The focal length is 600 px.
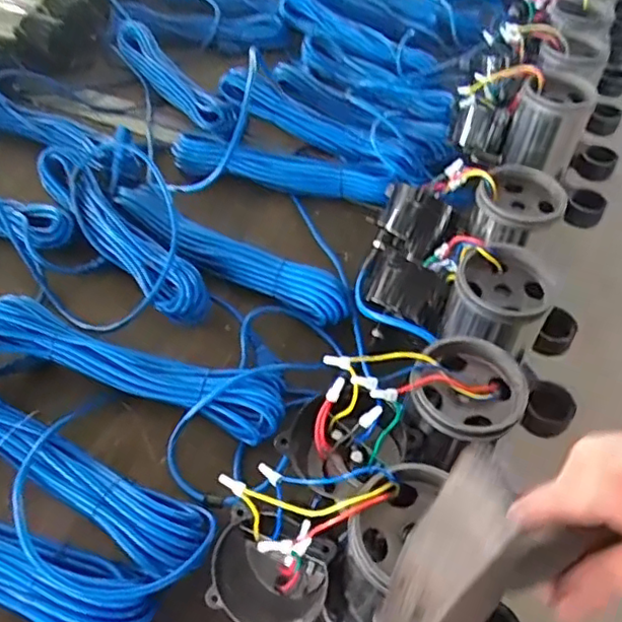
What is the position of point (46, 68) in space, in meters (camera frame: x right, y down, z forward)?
(-0.487, -0.446, 1.108)

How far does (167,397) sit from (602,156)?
28.89 inches

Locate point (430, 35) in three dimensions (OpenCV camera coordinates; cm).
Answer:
(23.6, -54.3, 118.6)

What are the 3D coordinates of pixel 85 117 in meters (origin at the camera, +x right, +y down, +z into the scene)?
(-0.397, -0.342, 1.063)

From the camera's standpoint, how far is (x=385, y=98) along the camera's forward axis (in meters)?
1.027

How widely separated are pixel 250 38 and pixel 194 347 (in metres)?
0.718

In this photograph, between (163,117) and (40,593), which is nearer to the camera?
(40,593)

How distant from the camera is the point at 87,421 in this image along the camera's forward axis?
0.652m

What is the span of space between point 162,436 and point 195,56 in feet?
2.726

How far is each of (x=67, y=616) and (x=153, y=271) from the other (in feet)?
1.279

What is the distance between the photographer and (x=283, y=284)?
2.460 ft

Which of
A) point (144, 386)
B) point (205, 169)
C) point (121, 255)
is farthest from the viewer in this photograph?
point (205, 169)

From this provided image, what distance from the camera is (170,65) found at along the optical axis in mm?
1052

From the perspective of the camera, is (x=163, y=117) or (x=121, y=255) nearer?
(x=121, y=255)

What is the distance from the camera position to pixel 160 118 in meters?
1.057

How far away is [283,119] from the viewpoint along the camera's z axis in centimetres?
95.7

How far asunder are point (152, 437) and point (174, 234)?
0.262 metres

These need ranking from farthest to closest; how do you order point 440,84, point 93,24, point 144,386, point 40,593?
point 93,24
point 440,84
point 144,386
point 40,593

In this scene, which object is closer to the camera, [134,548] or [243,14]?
[134,548]

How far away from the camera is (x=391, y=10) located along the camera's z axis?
1.223 metres

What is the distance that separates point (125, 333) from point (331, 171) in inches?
14.68

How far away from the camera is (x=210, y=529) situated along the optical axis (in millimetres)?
556

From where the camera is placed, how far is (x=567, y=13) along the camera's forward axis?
0.920 metres
